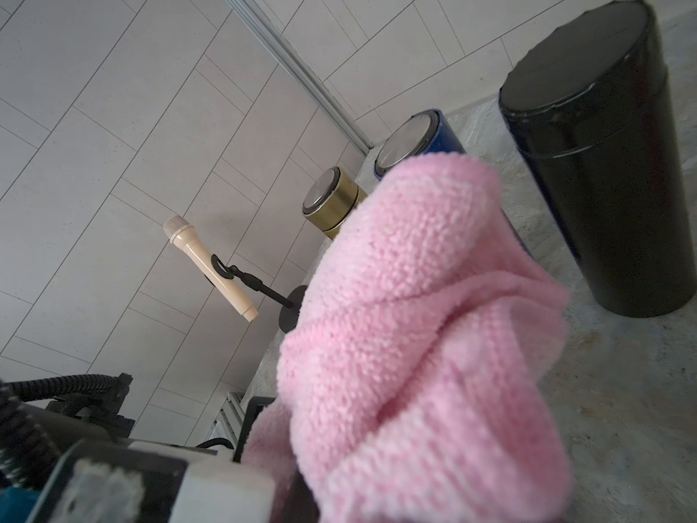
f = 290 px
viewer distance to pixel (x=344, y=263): 6.3 centimeters.
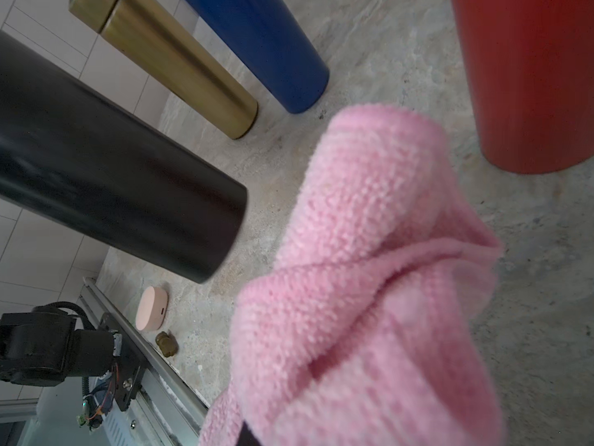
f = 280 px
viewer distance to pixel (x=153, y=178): 13.1 centimeters.
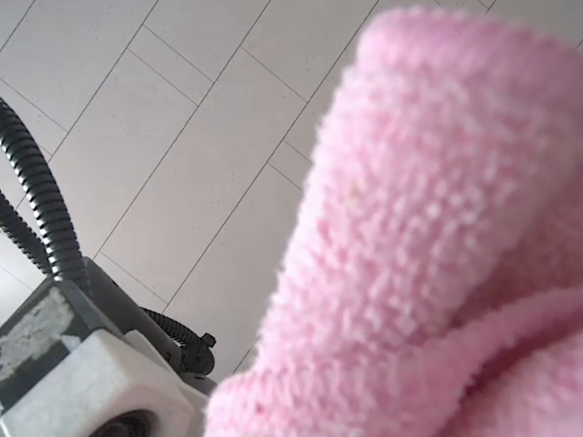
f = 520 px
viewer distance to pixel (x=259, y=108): 76.9 centimeters.
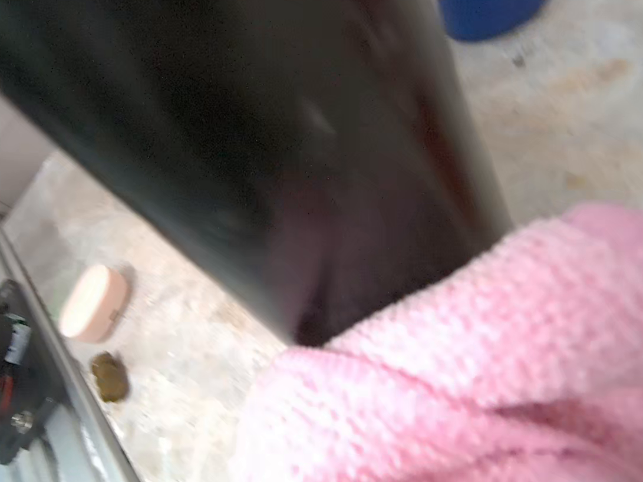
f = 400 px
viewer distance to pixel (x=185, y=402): 24.8 centimeters.
